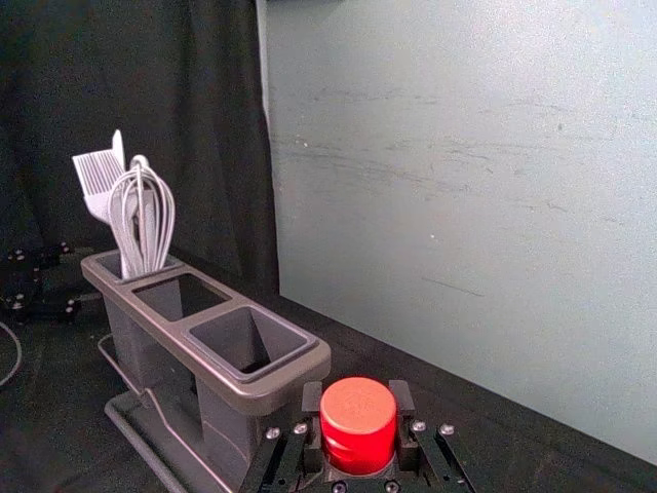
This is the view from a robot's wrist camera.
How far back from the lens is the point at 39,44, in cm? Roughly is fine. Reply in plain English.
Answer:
The range from the camera to the point at 39,44 is 69cm.
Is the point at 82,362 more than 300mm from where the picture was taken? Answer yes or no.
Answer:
yes
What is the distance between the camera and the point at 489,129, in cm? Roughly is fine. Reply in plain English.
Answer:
The point at 489,129 is at a depth of 64cm.
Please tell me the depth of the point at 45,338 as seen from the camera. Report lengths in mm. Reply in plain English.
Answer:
The camera sees the point at 45,338 at a depth of 499mm.
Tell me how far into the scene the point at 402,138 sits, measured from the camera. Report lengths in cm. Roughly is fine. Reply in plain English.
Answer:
Along the camera's viewing axis, the point at 402,138 is 75cm out.
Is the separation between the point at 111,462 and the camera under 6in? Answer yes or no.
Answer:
no
